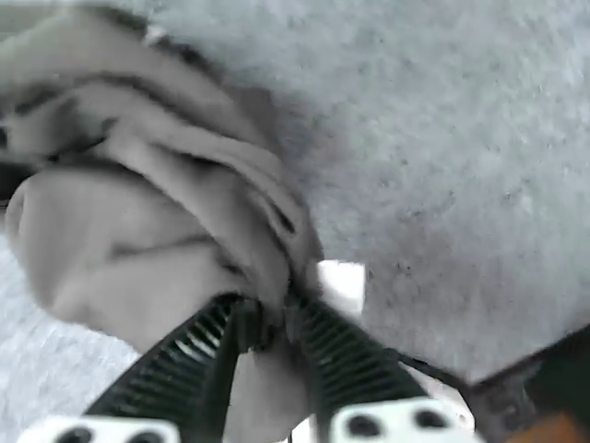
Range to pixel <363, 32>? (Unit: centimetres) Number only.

20.7

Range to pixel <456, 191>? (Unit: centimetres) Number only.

22.1

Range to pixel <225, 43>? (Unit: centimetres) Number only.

21.2

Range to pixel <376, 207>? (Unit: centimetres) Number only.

22.6

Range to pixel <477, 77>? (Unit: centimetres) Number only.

20.7

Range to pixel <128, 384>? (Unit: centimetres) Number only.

8.4

